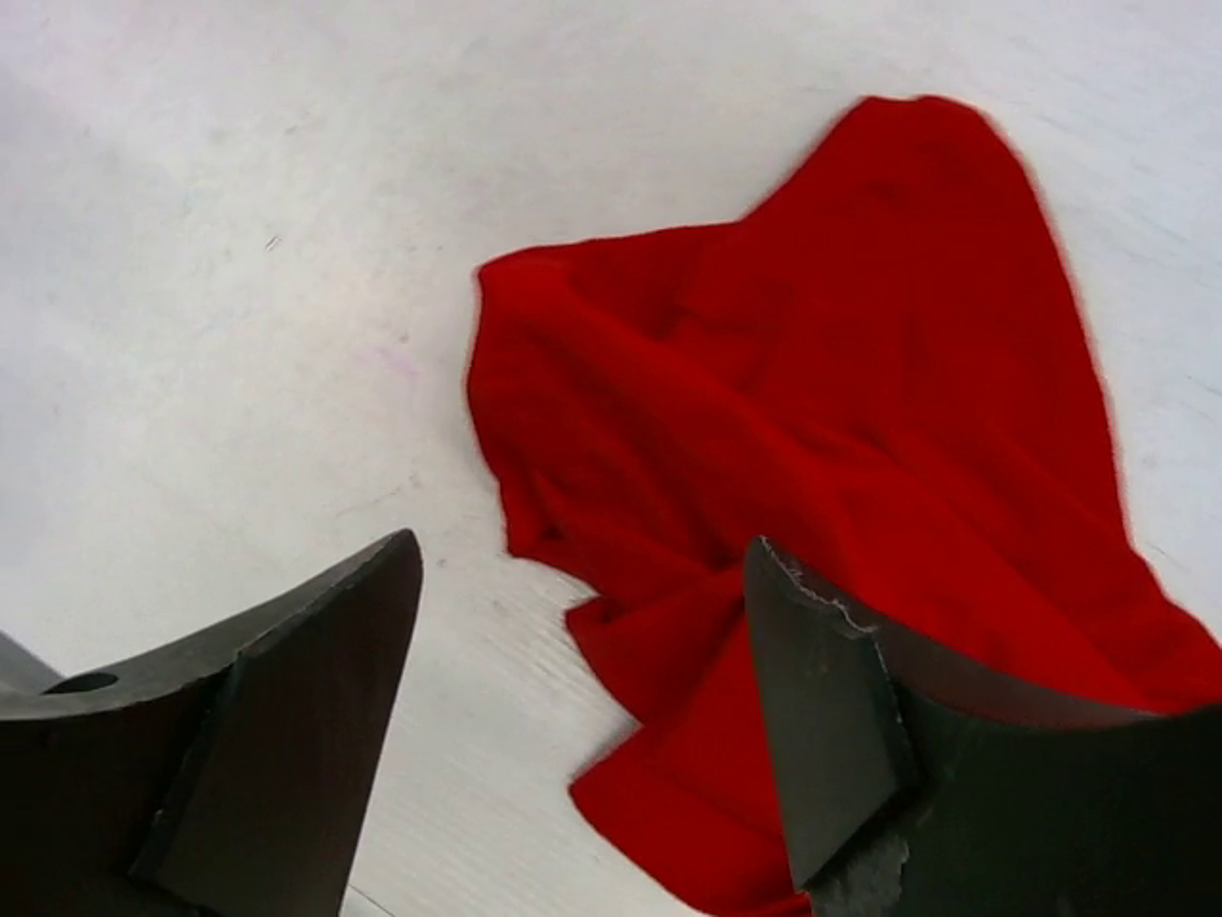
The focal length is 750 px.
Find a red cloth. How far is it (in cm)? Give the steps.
Position in the image: (846, 373)
Endpoints: (569, 615), (1103, 397)
Size in the image = √((1103 − 569)² + (615 − 397)²) = 577 px
True size ≈ 20.4 cm
Depth = focal length × true size / size in the image = 750 × 20.4 / 577 = 26.5 cm
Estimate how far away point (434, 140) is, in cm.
28.7
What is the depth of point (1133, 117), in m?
0.262
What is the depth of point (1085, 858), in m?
0.048
